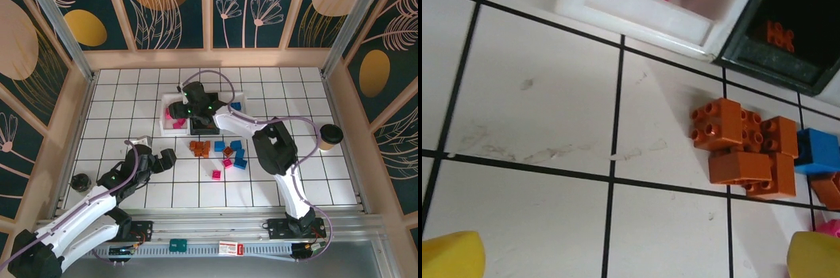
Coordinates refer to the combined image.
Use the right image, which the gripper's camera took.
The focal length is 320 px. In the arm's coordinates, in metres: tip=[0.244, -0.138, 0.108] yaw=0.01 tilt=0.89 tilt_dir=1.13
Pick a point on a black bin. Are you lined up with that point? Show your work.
Black bin: at (791, 76)
Where the gripper would land if it went straight down: (549, 239)
Gap right in the image ≈ 0.184 m
Gap up in the image ≈ 0.130 m
Image right, in the arm's axes = (cos(yaw), sin(yaw)) = (cos(0.01), sin(0.01)) = (1.000, 0.010)
Image up, in the arm's axes = (-sin(yaw), cos(yaw)) = (-0.010, 1.000)
Move = gap right · image right + gap up · image up = 0.184 · (1.000, 0.010) + 0.130 · (-0.010, 1.000) = (0.183, 0.132) m
Goal = tip + move = (0.244, -0.138) + (0.183, 0.132) = (0.427, -0.006) m
Length of the move = √(0.183² + 0.132²) = 0.226 m
Lined up (within 0.02 m)? 0.226 ≥ 0.02, so no
